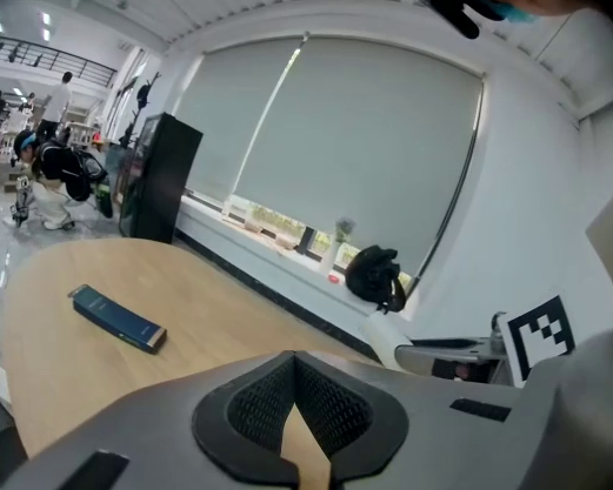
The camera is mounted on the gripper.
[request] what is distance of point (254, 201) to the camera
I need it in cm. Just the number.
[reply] 151.9
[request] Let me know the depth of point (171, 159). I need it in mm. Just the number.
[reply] 1081
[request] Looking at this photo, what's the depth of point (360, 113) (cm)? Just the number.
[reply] 122.2
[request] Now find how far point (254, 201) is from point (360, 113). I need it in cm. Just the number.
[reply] 112.7
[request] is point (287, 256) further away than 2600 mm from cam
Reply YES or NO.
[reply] NO
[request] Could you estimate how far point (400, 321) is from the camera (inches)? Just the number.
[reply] 39.5
